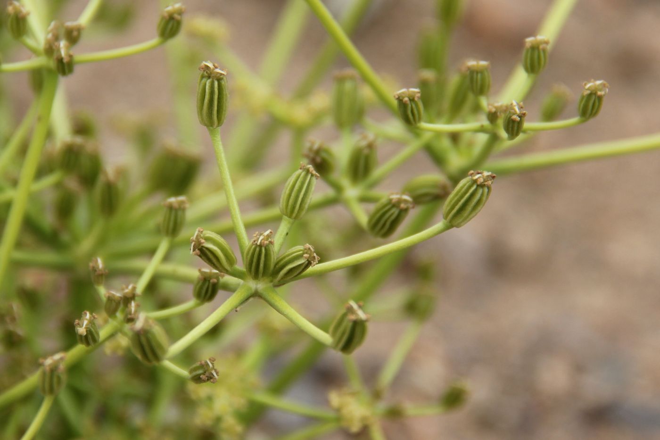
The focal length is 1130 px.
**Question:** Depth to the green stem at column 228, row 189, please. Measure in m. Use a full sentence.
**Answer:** From where the picture was taken, the green stem at column 228, row 189 is about 0.102 metres away.

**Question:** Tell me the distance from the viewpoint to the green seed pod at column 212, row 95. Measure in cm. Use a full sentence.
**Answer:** The distance between the lens and the green seed pod at column 212, row 95 is 10.4 centimetres.

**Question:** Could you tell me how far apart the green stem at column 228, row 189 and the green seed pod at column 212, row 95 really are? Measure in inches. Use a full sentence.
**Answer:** The actual distance between the green stem at column 228, row 189 and the green seed pod at column 212, row 95 is close to 0.4 inches.

